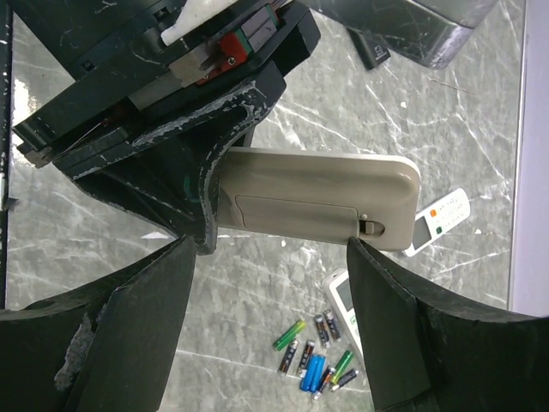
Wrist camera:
Input: Is the grey-beige rectangular remote control located at (316, 202) nearer the camera than the grey marbled worktop located at (480, 121) is?
Output: yes
Input: Is point (307, 281) more than 0.2 meters from where the picture was taken?
Output: yes
Input: What distance separates point (354, 46) from the camera? Use a full sentence.
Output: In this image, the depth of point (354, 46) is roughly 0.424 meters.
Input: Estimate how far from the lens point (196, 372) is. Use a full sentence.
Output: The depth of point (196, 372) is 0.347 meters.
Input: Of point (313, 167) and point (287, 281), which is a longer way from the camera? Use a full sentence.
Output: Comparing how far point (313, 167) and point (287, 281) are from the camera, the farther is point (287, 281).
Input: How much depth separates point (405, 299) from point (515, 205)? Use a full sentence.
Output: The camera's distance to point (515, 205) is greater than its distance to point (405, 299) by 0.513 meters.
Input: If I drew a straight line from the grey-beige rectangular remote control located at (316, 202) to the grey marbled worktop located at (480, 121), how long would it be? Use a full sentence.
Output: The straight-line distance between the grey-beige rectangular remote control located at (316, 202) and the grey marbled worktop located at (480, 121) is 0.524 meters.
